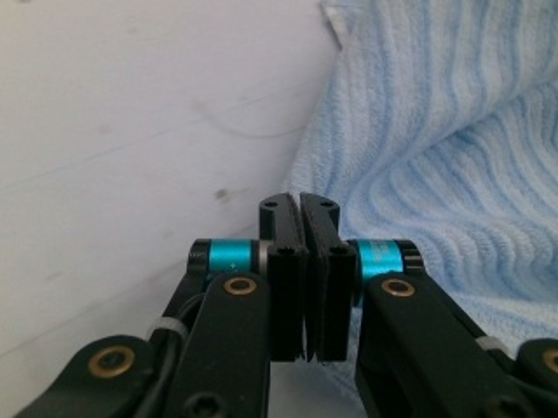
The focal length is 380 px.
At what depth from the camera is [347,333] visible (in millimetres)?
83

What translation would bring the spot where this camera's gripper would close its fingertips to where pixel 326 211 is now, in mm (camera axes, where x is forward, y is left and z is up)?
(-12, -9, 7)

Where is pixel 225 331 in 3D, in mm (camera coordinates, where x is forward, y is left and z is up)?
(60, 9, -20)

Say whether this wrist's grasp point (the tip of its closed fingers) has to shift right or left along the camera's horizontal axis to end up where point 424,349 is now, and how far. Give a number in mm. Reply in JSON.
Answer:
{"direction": "right", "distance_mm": 19}

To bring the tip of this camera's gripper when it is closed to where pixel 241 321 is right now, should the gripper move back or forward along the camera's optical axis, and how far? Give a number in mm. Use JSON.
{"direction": "back", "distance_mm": 51}

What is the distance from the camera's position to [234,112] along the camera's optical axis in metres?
0.18

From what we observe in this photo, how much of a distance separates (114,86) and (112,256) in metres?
0.09

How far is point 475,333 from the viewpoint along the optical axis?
68mm

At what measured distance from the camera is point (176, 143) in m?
0.16

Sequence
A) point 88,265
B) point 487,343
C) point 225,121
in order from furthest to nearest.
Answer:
point 225,121 > point 88,265 > point 487,343

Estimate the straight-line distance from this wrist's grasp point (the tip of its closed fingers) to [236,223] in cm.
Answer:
3.9

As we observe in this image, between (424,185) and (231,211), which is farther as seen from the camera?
(424,185)

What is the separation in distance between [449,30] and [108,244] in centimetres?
17.6

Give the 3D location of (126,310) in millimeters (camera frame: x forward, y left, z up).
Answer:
(119, 49, -33)

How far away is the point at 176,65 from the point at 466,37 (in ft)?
0.46

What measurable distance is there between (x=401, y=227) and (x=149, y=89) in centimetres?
13.2

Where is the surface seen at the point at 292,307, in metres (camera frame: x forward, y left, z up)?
(0.083, -0.003, -0.022)

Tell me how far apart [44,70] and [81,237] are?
0.300 feet

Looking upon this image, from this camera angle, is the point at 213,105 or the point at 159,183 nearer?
the point at 159,183

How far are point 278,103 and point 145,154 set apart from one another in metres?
0.07

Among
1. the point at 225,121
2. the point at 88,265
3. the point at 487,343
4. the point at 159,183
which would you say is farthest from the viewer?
the point at 225,121

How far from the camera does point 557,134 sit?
215 millimetres

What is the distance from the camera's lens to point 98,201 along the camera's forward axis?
0.14 metres

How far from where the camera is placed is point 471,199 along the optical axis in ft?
0.62

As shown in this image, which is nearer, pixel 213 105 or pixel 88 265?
pixel 88 265

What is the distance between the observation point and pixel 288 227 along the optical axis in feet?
0.31

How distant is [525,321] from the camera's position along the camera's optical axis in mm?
145
